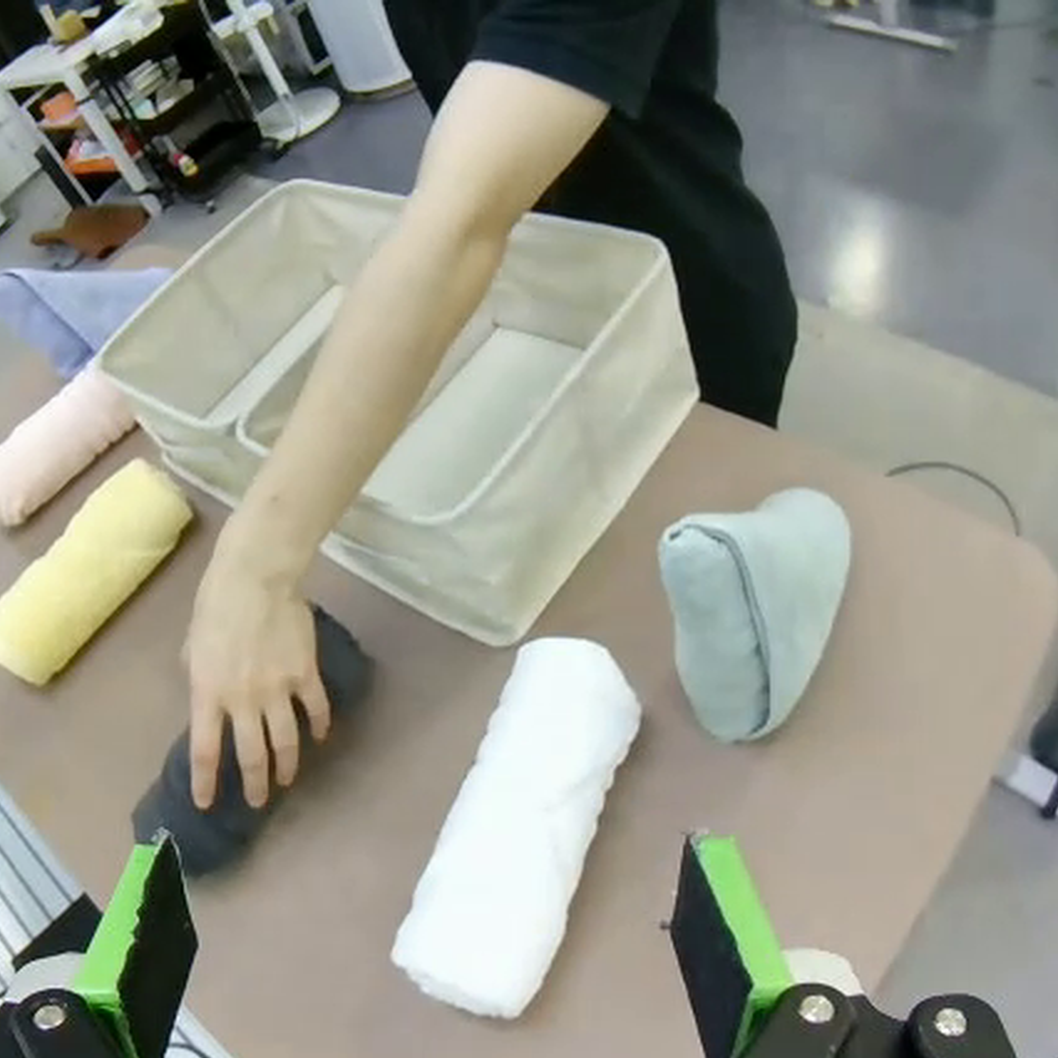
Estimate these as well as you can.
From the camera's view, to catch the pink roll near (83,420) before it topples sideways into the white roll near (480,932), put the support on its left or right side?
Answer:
right
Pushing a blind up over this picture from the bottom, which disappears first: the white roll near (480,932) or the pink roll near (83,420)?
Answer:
the white roll
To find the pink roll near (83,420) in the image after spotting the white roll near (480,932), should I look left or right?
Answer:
left
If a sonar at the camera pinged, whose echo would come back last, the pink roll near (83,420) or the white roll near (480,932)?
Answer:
the pink roll
